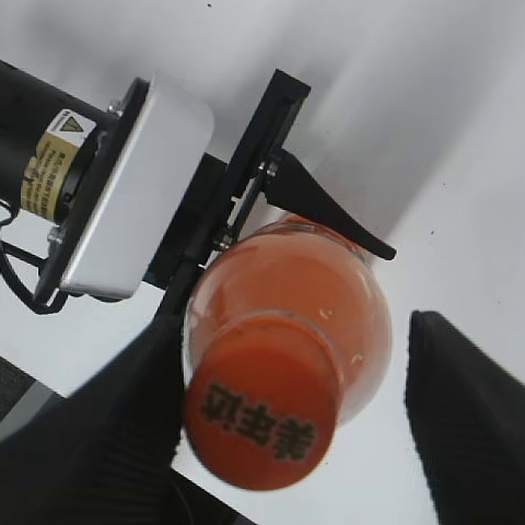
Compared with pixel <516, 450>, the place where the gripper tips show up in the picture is higher.
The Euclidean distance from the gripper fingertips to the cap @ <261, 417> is 0.9 in.
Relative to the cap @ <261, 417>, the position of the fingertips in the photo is higher.
